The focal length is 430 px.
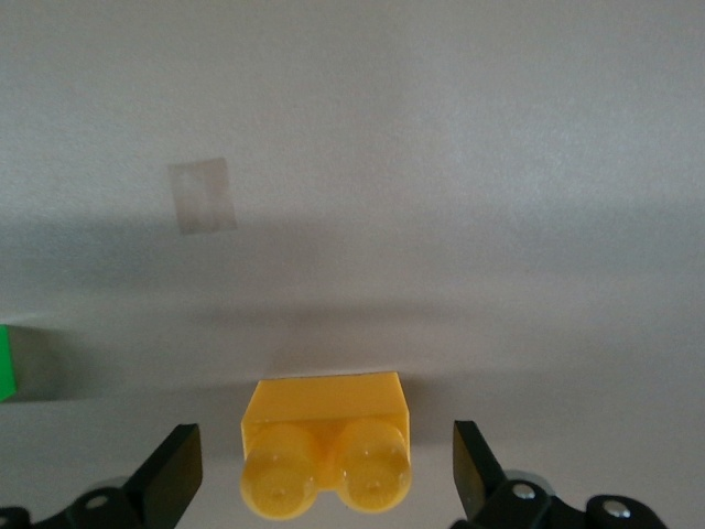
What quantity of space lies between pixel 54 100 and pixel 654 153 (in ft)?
0.832

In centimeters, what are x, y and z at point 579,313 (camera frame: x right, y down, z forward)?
(10.3, 2.0, 19.5)

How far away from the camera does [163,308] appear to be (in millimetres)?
185

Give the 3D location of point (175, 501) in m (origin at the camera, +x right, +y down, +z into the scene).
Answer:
(-0.055, 0.071, 0.129)

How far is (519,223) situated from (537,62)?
0.067 meters

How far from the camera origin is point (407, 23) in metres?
0.173

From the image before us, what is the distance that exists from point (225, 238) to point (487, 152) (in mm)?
118

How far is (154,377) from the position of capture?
18.9cm

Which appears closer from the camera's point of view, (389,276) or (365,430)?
(365,430)

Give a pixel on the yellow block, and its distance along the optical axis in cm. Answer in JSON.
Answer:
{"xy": [327, 442], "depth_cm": 16.1}

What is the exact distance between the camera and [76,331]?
0.184 metres

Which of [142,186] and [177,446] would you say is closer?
[177,446]

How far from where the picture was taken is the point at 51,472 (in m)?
0.193

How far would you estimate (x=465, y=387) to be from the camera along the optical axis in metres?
0.197

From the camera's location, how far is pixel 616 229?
0.190 meters

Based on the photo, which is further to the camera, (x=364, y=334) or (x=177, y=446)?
(x=364, y=334)

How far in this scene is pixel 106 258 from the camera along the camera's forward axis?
7.11 inches

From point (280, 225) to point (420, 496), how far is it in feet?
0.474
